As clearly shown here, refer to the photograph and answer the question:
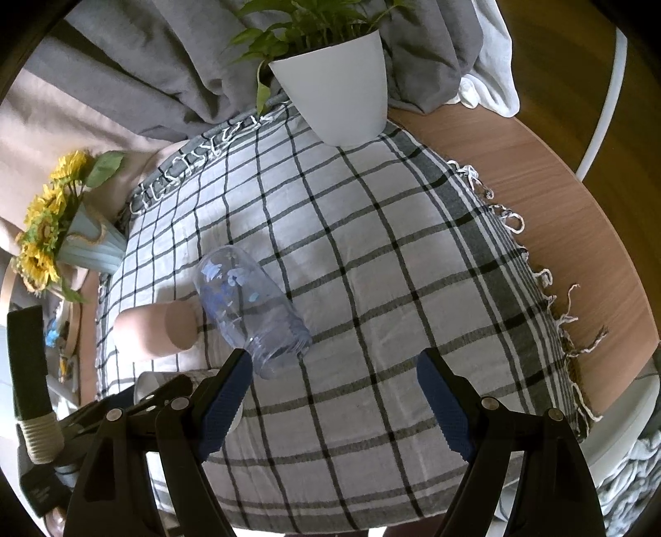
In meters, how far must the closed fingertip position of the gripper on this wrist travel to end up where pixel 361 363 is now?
0.089

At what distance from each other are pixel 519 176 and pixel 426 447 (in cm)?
31.2

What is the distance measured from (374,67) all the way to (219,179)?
305 mm

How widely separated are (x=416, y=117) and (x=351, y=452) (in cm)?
42.9

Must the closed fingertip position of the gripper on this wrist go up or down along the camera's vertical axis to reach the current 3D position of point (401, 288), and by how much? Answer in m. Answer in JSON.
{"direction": "up", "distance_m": 0.032}

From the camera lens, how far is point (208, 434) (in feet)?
0.212

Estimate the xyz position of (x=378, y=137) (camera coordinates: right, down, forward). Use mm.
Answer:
(62, -201, 305)

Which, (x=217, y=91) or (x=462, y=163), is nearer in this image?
(x=462, y=163)

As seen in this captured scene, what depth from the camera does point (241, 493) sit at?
0.186 m

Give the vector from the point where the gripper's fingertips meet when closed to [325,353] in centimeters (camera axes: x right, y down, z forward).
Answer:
(-0.8, 2.6, 9.2)

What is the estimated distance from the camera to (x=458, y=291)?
0.206 metres

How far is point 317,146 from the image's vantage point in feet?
1.094

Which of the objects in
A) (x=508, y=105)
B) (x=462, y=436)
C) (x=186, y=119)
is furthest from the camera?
(x=186, y=119)

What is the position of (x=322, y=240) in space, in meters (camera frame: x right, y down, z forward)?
(-0.012, -0.046, 0.267)

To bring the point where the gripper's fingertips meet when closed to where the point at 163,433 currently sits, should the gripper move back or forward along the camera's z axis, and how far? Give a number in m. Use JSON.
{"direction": "back", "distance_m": 0.075}

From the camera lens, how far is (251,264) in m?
0.220

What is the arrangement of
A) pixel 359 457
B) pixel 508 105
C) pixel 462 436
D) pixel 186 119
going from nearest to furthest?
pixel 462 436 < pixel 359 457 < pixel 508 105 < pixel 186 119

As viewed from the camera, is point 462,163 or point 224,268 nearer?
point 224,268

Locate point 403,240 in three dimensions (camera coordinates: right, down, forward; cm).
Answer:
(6.8, -4.2, 23.9)

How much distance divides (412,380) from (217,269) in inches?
7.48

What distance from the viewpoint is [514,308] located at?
0.183m

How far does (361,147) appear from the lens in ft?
1.004

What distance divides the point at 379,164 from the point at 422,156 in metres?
0.055

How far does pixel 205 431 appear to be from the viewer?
64 mm

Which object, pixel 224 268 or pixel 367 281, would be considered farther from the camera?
pixel 367 281

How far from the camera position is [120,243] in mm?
410

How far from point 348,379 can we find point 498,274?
16.6 centimetres
